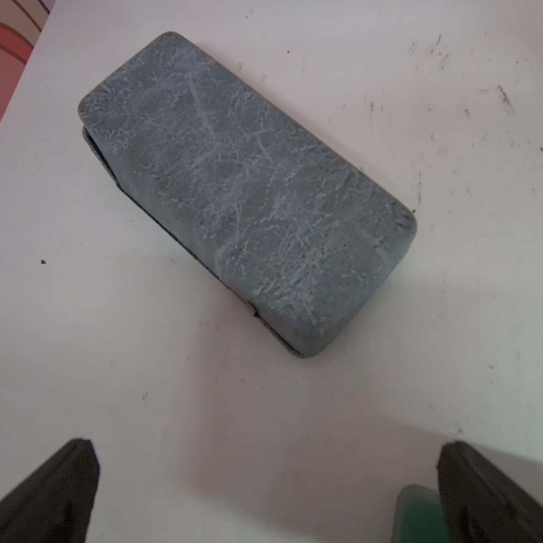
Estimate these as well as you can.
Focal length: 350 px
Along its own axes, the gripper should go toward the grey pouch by 0.4in left and 1.9in up.
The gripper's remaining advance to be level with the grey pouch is 3.0in.
